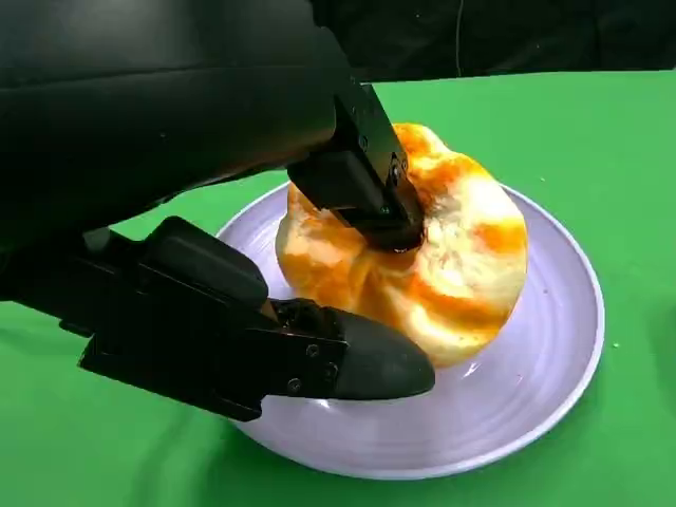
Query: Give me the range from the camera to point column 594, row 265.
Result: 0.23 m
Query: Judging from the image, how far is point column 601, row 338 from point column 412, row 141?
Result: 0.11 m
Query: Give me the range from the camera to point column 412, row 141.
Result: 0.15 m
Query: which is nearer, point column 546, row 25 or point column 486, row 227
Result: Point column 486, row 227
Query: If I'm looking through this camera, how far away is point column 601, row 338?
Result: 0.17 m
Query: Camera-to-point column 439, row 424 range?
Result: 0.17 m
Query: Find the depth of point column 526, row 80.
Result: 0.41 m
